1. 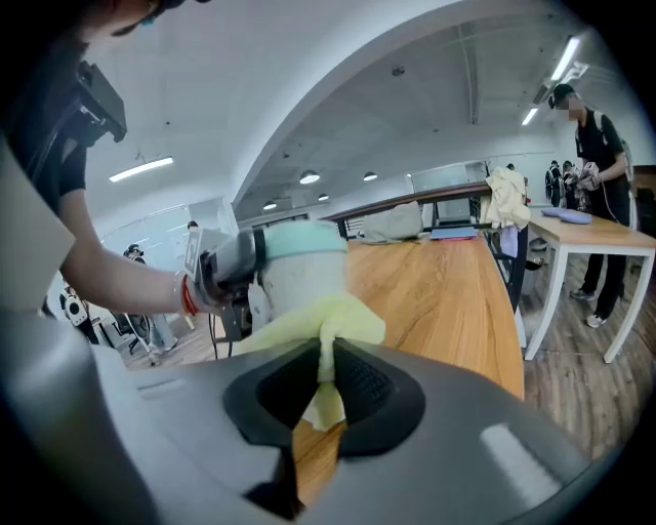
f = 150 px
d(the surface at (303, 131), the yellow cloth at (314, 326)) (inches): 167.8
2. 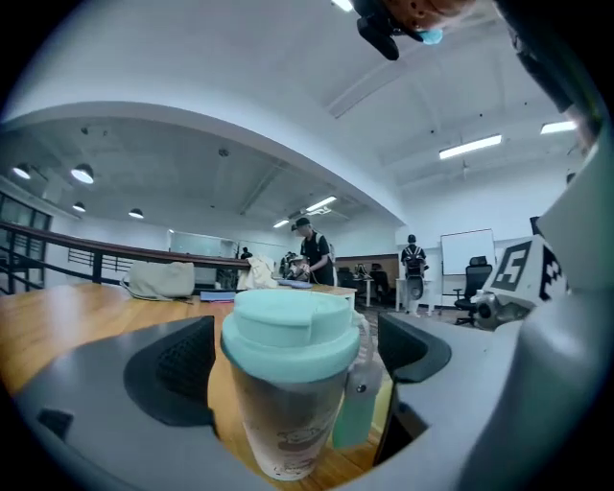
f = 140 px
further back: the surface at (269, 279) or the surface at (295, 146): surface at (295, 146)
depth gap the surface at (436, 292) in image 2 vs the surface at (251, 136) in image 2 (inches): 56.6
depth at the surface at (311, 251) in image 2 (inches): 78.8
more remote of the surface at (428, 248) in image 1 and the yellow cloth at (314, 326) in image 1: surface at (428, 248) in image 1
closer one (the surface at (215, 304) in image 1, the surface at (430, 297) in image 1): surface at (215, 304) in image 1
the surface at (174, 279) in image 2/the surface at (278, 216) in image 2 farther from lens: surface at (278, 216) in image 2
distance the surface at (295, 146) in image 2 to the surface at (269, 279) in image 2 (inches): 54.2
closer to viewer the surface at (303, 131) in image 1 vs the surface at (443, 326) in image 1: surface at (443, 326) in image 1
